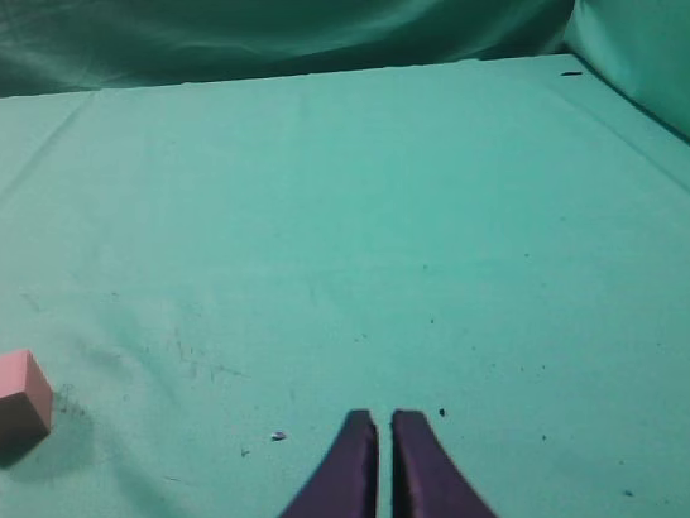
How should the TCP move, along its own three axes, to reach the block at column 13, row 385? left: 135 millimeters, down: 59 millimeters and forward: 101 millimeters
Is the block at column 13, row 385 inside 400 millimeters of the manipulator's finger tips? yes
